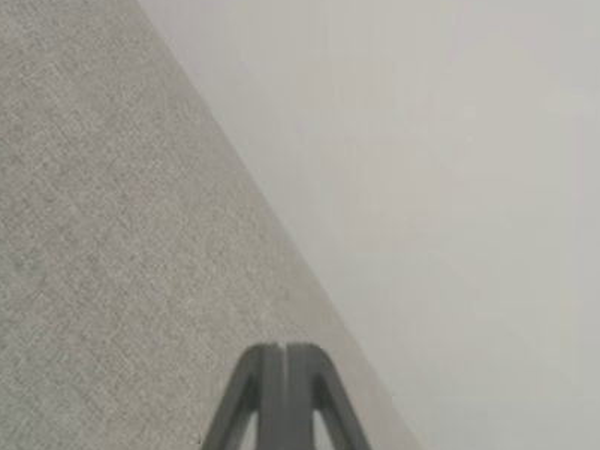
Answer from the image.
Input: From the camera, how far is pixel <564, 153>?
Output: About 60.6 centimetres from the camera.
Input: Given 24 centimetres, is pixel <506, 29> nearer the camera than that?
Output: No.
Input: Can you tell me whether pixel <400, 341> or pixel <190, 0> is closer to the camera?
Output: Pixel <190, 0> is closer.
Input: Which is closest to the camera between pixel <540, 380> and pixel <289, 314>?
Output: Pixel <289, 314> sits closer.
